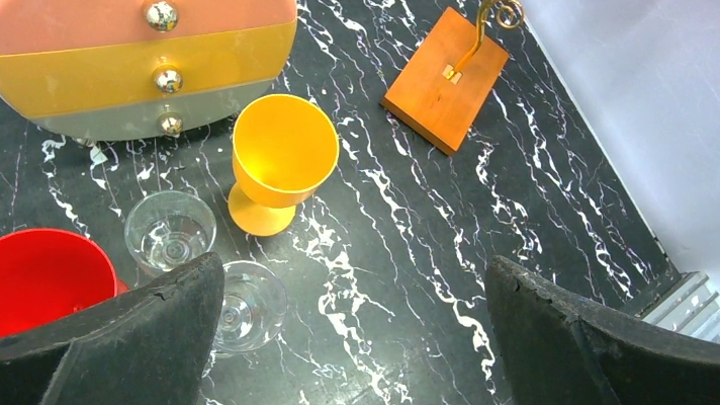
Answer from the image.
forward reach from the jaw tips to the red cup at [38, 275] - 7.6 cm
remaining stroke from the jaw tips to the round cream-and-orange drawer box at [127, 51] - 21.0 cm
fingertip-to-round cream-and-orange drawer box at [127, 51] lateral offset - left: 16.7 cm
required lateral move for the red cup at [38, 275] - left
